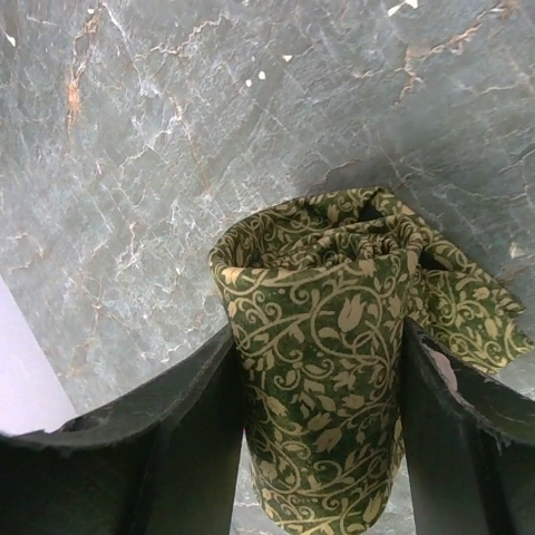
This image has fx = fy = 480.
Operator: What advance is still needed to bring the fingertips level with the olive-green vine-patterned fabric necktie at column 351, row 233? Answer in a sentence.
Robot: Along the gripper's pointing direction, the olive-green vine-patterned fabric necktie at column 351, row 233 lies ahead of the fingertips by 2.2 cm.
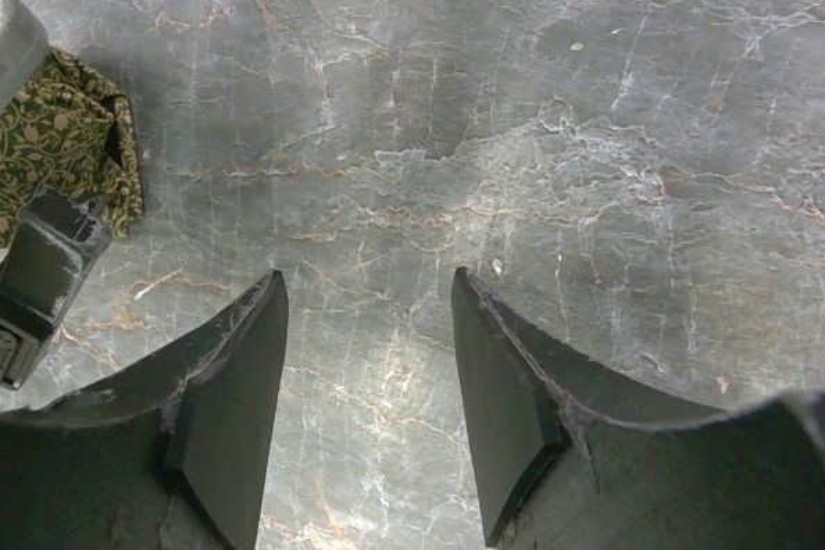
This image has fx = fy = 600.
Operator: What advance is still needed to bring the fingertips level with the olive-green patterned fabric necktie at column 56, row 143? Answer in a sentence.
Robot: Along the gripper's pointing direction, the olive-green patterned fabric necktie at column 56, row 143 lies ahead of the fingertips by 9.9 cm.
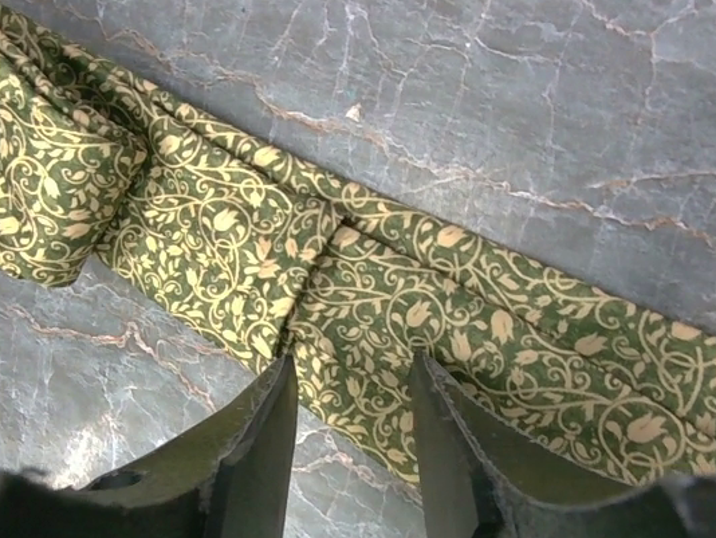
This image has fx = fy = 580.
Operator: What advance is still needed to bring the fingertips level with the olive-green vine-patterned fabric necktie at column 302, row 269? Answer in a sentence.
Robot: Along the gripper's pointing direction, the olive-green vine-patterned fabric necktie at column 302, row 269 lies ahead of the fingertips by 2.6 cm.
